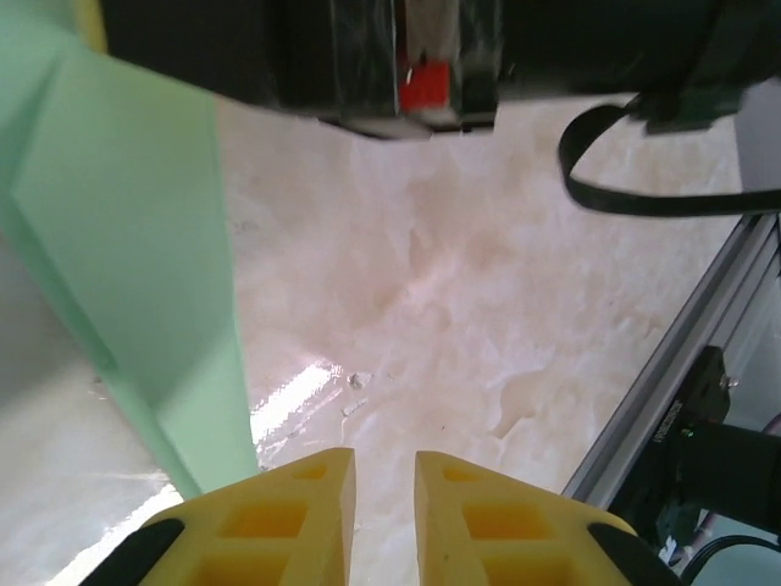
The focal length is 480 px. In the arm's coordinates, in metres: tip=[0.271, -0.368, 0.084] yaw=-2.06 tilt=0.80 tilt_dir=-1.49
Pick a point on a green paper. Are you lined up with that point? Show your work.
Green paper: at (112, 206)
Going straight down, the gripper lands at: (234, 397)
Gap right in the picture ≈ -0.032 m
Gap up in the picture ≈ 0.056 m
Picture right, in the arm's axes = (cos(yaw), sin(yaw)) = (cos(-2.06), sin(-2.06)) = (-0.470, -0.883)
Picture up, in the arm's axes = (-sin(yaw), cos(yaw)) = (0.883, -0.470)
Move = gap right × picture right + gap up × picture up = -0.032 × (-0.470, -0.883) + 0.056 × (0.883, -0.470) = (0.064, 0.002) m
New position = tip + move = (0.271, -0.368) + (0.064, 0.002) = (0.335, -0.366) m
Distance to move = √(0.064² + 0.002²) = 0.064 m
Lined up (within 0.02 m)? 0.064 ≥ 0.02, so no
